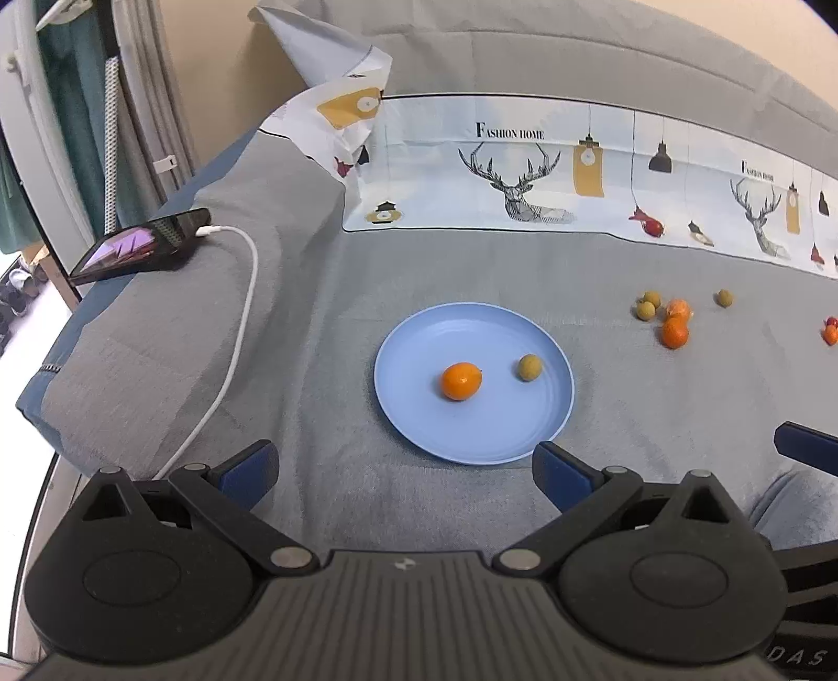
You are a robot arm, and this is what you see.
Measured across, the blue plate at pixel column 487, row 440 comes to 19.3 centimeters.
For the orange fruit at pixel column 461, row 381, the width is 4.0 centimeters.
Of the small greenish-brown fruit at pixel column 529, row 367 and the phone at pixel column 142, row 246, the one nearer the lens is the phone.
